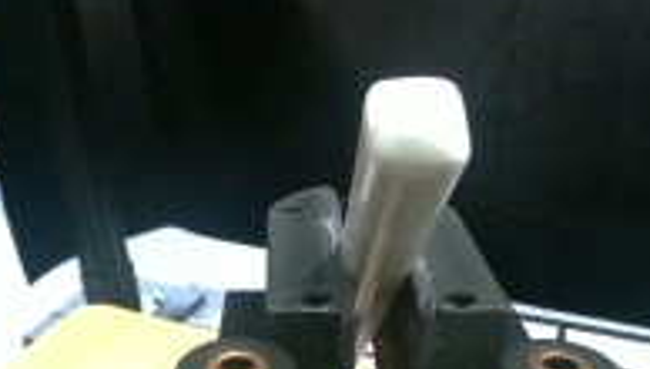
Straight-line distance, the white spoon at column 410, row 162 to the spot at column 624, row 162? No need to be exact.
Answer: 118 centimetres.
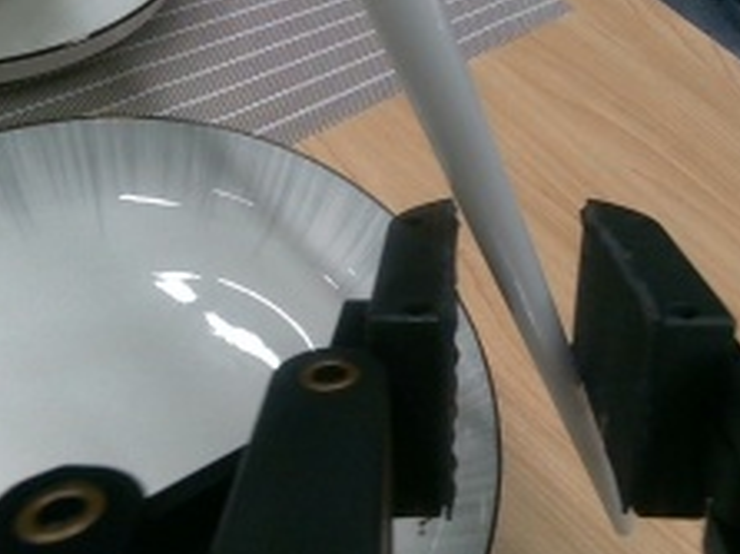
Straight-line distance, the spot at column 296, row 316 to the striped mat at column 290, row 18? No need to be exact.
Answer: 17 centimetres.
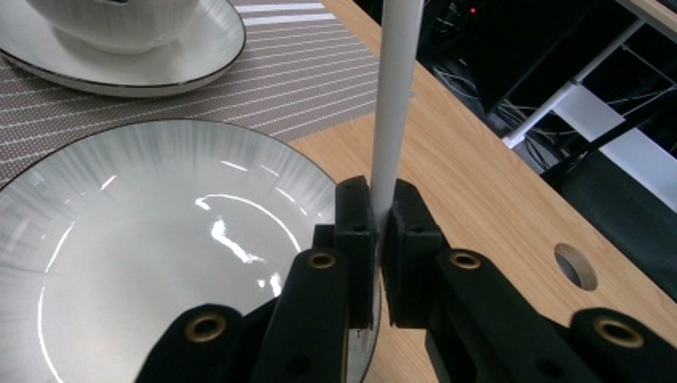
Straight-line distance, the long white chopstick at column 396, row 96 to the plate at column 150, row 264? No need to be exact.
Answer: 16 centimetres.
